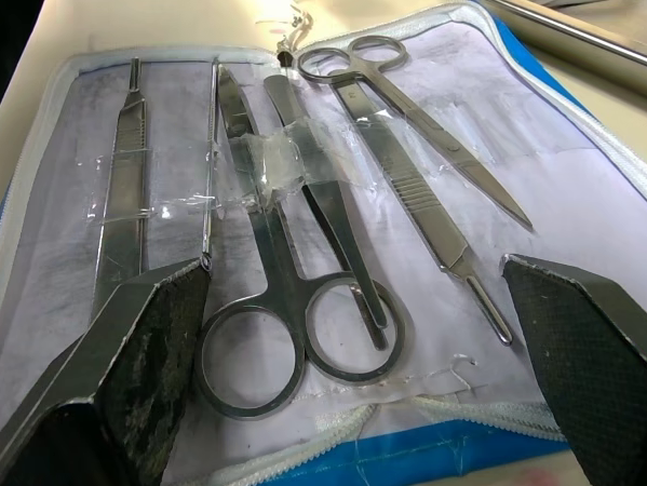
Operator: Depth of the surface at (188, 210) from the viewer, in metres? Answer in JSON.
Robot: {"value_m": 0.116}
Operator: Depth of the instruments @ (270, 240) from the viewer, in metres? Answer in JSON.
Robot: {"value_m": 0.110}
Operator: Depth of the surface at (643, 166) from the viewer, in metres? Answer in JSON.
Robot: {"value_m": 0.120}
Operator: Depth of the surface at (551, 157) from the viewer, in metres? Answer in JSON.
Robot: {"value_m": 0.129}
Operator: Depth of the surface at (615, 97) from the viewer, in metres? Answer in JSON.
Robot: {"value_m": 0.159}
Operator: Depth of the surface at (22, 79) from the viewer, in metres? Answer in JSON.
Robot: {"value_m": 0.163}
